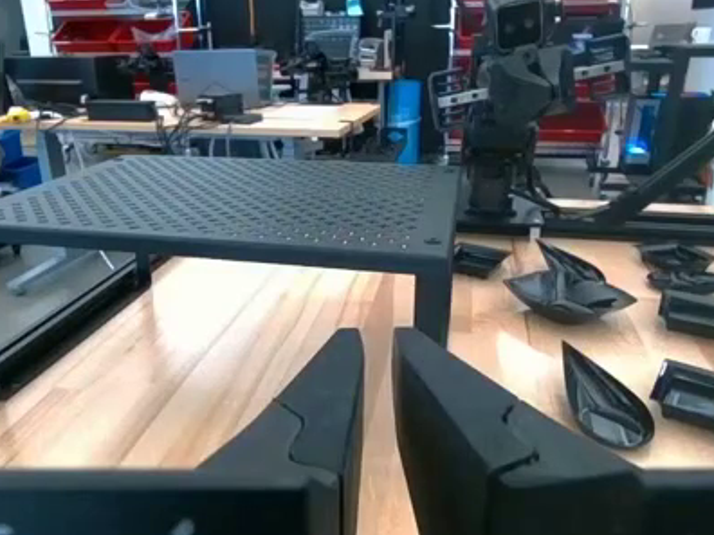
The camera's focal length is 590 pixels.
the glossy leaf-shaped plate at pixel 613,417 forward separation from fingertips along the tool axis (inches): 8.8
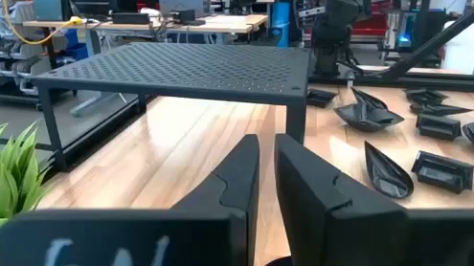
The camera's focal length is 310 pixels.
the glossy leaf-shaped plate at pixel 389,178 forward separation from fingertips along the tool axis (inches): 9.0
